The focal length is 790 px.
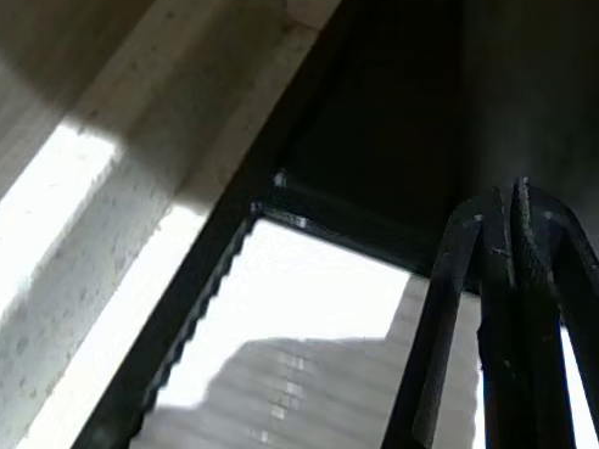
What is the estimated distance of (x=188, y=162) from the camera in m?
0.233

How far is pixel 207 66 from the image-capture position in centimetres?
23.0

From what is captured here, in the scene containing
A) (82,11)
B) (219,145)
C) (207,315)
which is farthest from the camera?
(219,145)

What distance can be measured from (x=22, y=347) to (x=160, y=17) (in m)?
0.091

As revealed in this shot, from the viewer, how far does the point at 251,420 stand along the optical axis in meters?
0.152

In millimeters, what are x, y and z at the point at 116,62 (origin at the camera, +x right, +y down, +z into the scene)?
(-45, -41, 215)

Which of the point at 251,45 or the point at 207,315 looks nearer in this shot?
the point at 207,315

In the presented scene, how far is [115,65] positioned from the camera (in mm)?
215

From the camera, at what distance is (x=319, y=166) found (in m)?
0.179

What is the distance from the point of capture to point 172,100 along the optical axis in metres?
0.220

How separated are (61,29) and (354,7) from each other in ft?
0.222

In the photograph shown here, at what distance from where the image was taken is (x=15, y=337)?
19.2 cm

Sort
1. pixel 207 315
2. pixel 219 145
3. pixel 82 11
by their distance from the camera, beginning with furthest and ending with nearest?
pixel 219 145 > pixel 82 11 > pixel 207 315

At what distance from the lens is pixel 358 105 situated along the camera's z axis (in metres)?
0.187

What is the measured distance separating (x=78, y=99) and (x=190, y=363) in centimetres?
8.4

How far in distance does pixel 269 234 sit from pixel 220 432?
0.042 m

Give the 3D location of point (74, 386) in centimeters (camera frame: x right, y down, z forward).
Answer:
(-5.5, 4.1, 20.9)

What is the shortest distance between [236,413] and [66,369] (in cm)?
7.2

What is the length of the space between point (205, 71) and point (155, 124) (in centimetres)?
2.3

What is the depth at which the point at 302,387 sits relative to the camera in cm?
15.3

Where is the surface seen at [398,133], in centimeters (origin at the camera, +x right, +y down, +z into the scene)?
(2.3, -2.0, 18.1)

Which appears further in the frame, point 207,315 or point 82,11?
point 82,11
